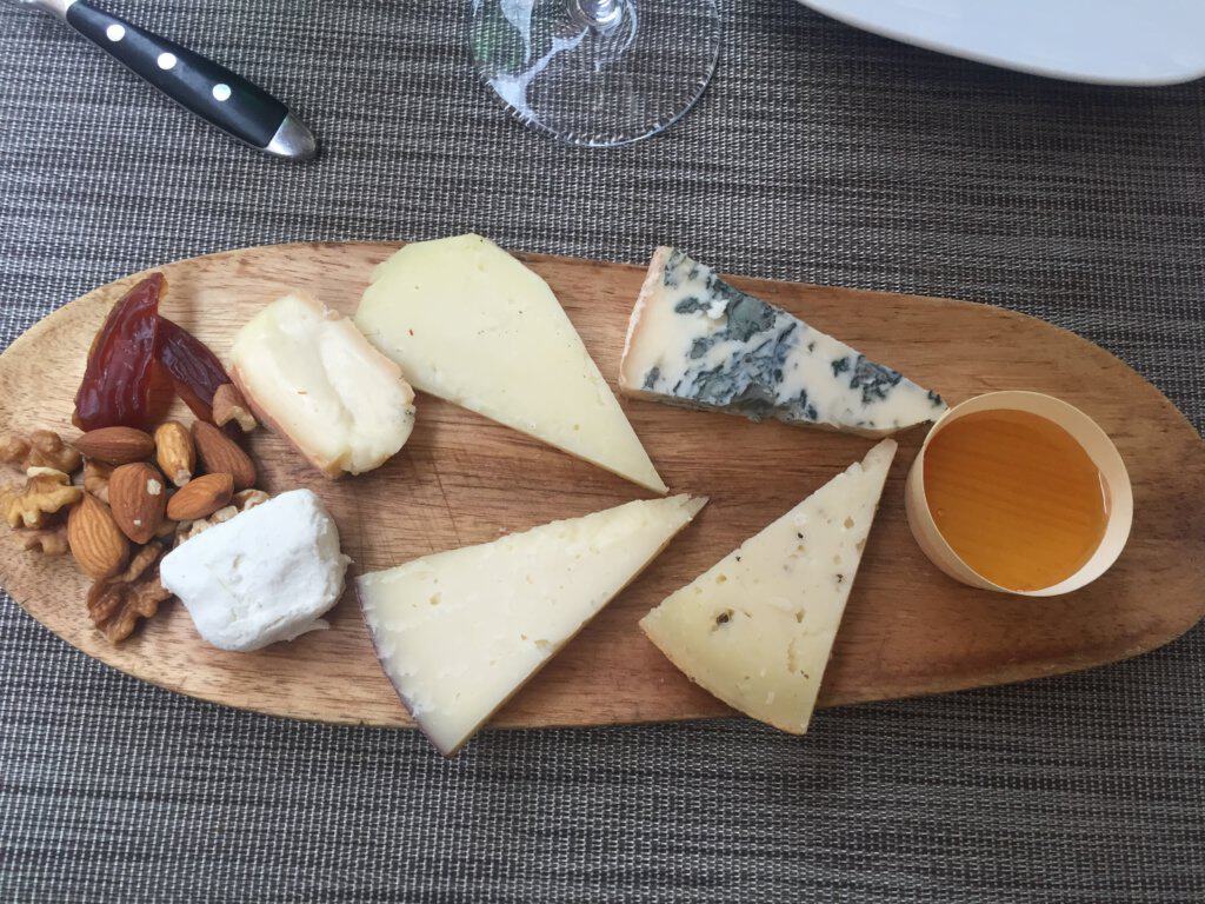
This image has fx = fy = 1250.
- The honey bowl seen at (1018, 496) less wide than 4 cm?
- No.
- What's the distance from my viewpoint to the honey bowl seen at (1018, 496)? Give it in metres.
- I'd estimate 0.337 m.
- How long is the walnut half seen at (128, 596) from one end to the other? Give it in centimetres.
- 2.8 cm or so.
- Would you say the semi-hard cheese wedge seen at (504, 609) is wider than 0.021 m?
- Yes.
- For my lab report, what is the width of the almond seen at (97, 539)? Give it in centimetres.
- Somewhere near 1.4 cm.
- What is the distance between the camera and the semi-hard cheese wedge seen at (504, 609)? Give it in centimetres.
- The camera is 33.7 cm from the semi-hard cheese wedge seen at (504, 609).
